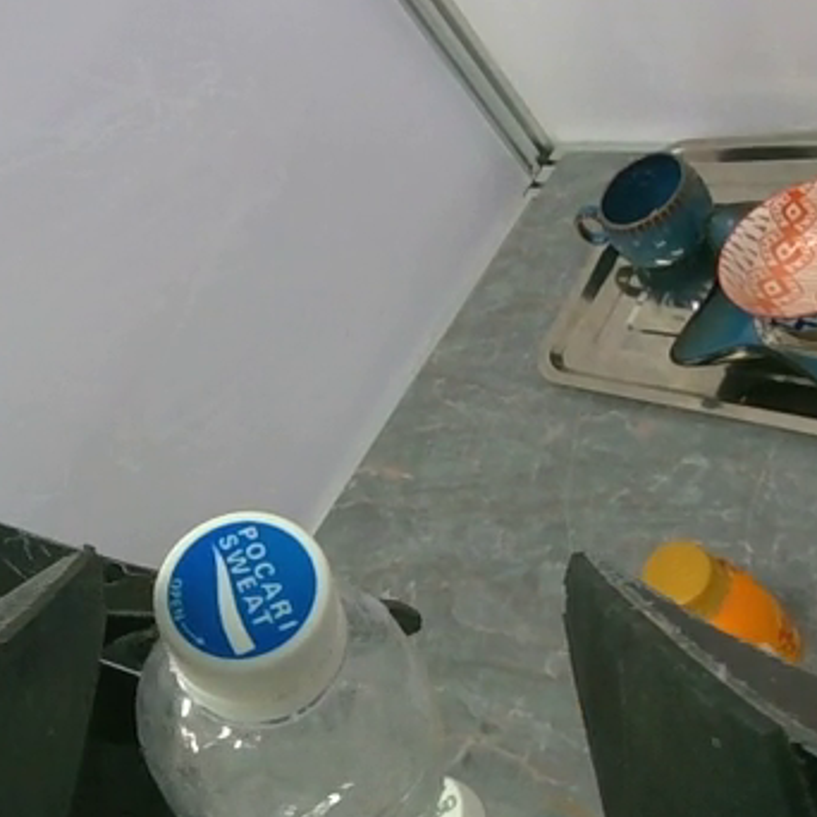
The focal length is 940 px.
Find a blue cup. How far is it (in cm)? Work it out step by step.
Location: (650, 216)
Opposite edges: (631, 264), (700, 178)
Apparent span = sqrt((700 - 631)^2 + (264 - 178)^2) = 110 px
Actual span: about 8.3 cm
Depth = focal length * actual span / apparent span = 940 * 8.3 / 110 = 70.9 cm
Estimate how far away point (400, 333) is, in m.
0.98
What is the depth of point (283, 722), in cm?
17.2
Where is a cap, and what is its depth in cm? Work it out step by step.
Location: (247, 603)
Opposite edges: (216, 518), (282, 715)
Apparent span = sqrt((282 - 216)^2 + (715 - 518)^2) = 208 px
Actual span: about 3.6 cm
Depth = focal length * actual span / apparent span = 940 * 3.6 / 208 = 16.3 cm
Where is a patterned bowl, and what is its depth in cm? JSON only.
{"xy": [806, 263], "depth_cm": 65.9}
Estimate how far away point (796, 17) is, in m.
0.67
